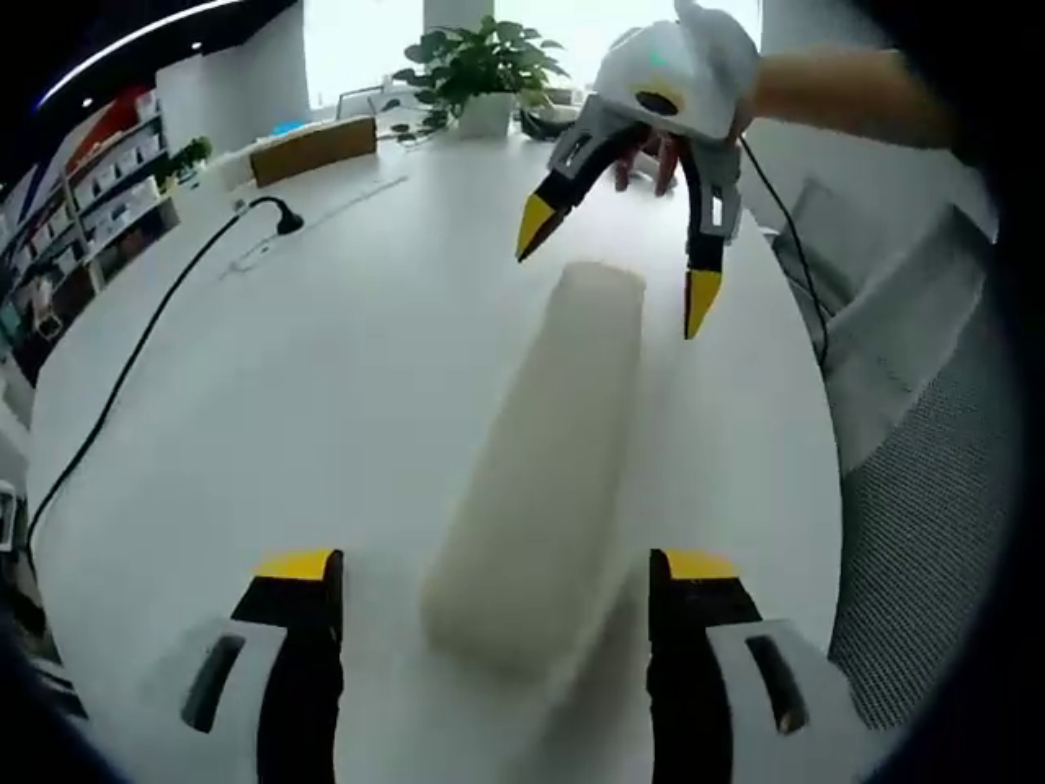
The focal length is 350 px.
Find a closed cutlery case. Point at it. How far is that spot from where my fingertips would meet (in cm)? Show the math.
Where the fingertips would meet: at (503, 528), depth ~ 12.4 cm
Closed cutlery case: at (539, 474), depth ~ 15.3 cm
Forward = object depth - fingertip depth = 15.3 - 12.4 = 2.9 cm
Right of the fingertips ~ 1.6 cm
Down from the fingertips ~ -1.5 cm
Total distance = sqrt(forward**2 + right**2 + down**2) = sqrt(2.9**2 + 1.6**2 + (-1.5)**2) = 3.6 cm
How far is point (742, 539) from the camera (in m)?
0.137
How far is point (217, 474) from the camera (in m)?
0.141
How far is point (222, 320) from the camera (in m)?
0.223
